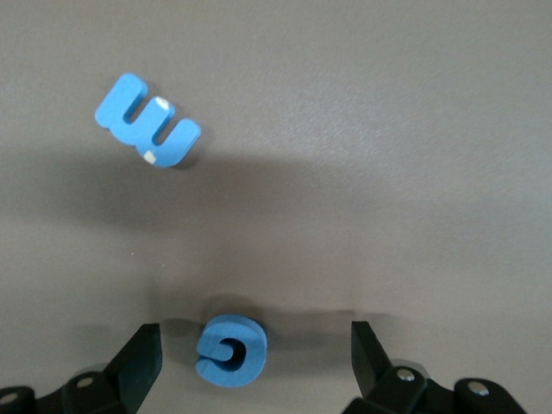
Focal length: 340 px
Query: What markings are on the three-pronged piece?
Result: white spots
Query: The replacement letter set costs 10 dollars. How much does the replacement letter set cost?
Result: 10 dollars
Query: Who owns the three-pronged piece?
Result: can't tell from the photo
Query: Which direction and how far sideways to align the fingertips with the curly blue letter at 230,348?
Result: 0.4 inches left
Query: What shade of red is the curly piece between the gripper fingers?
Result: The curly piece is blue, not red.
